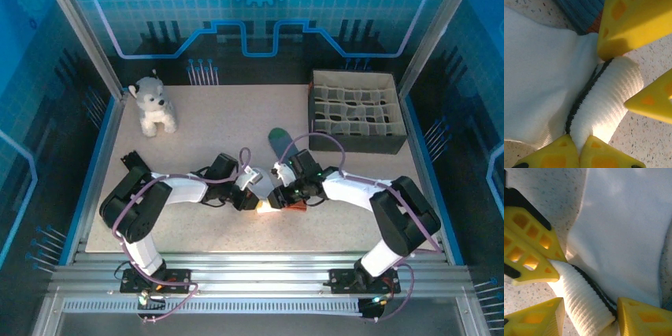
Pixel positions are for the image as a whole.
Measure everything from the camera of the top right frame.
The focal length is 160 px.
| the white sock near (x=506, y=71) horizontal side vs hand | Left |
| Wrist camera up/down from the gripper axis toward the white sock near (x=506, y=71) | Up |
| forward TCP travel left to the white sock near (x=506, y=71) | 2.3 cm |
